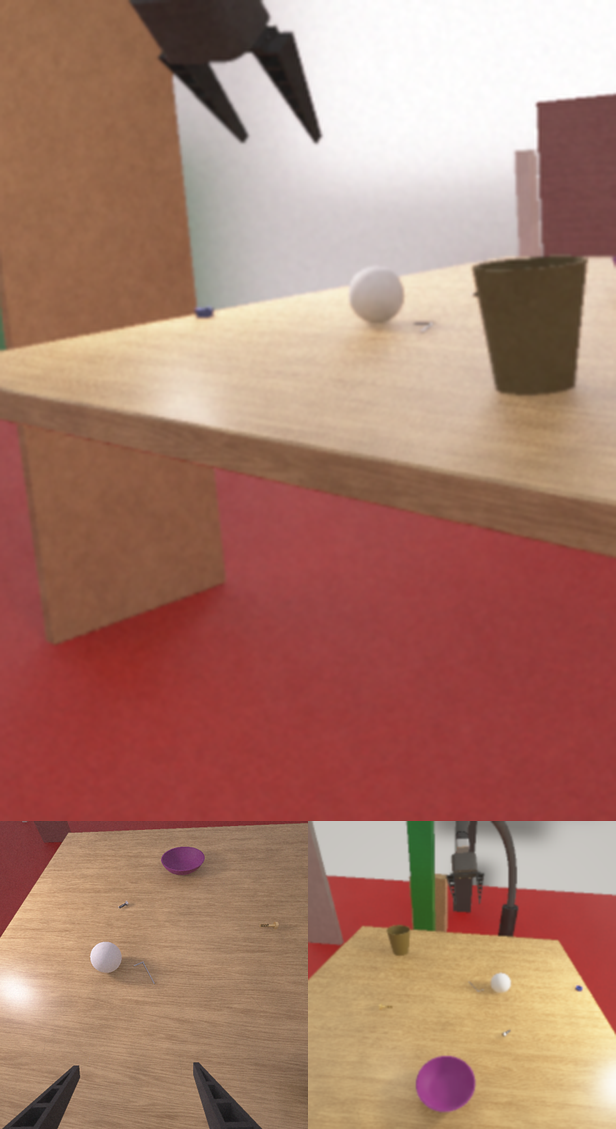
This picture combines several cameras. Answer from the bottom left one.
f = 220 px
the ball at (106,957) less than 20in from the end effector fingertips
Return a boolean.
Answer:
true
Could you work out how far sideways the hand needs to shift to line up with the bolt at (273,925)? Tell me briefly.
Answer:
10.0in to the right.
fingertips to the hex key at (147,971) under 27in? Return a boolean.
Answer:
true
